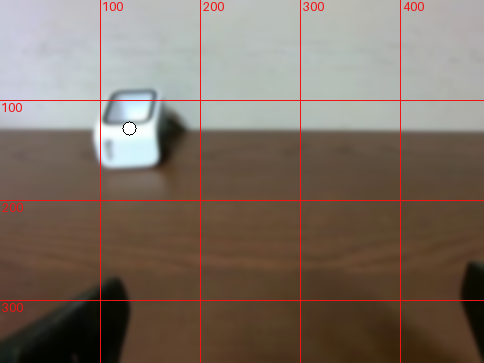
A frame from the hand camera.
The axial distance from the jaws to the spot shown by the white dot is 14.6 inches.
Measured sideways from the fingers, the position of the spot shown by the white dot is 8.7 inches to the left.
